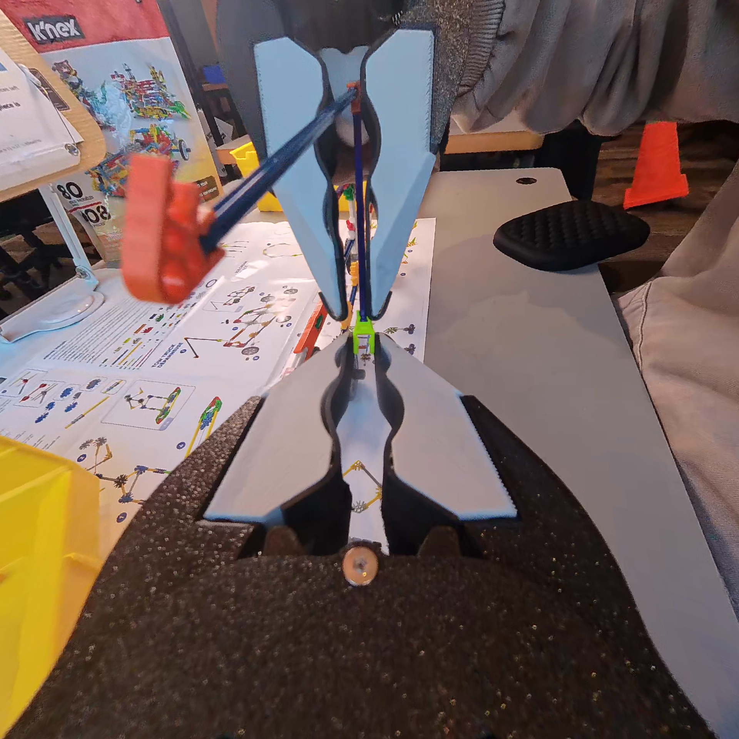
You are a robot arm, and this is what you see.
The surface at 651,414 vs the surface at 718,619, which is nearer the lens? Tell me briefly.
Should be the surface at 718,619.
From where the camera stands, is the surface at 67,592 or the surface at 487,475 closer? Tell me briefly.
I'd say the surface at 487,475.
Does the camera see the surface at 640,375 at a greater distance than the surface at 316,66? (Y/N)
Y
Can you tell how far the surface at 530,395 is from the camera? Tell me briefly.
About 254 mm.
